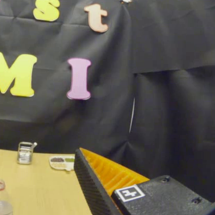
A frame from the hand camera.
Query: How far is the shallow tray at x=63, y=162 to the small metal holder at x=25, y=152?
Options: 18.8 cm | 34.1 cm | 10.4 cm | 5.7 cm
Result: 18.8 cm
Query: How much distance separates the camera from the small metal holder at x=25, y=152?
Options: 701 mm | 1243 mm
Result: 701 mm
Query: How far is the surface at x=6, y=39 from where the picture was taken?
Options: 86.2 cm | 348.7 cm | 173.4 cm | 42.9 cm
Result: 86.2 cm
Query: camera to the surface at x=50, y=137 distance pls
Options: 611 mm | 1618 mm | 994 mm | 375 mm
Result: 994 mm
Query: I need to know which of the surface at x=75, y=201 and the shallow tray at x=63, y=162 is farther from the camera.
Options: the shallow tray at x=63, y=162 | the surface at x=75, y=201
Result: the shallow tray at x=63, y=162
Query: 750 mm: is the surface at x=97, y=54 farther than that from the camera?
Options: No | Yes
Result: Yes
